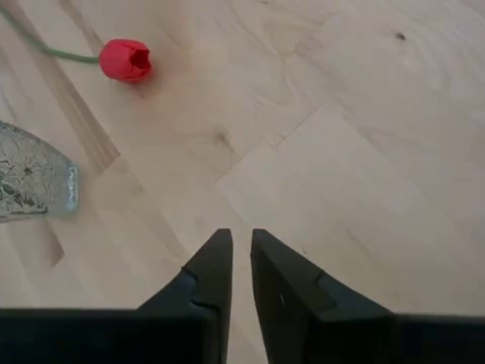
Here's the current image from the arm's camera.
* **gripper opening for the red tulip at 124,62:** 0.041 meters.
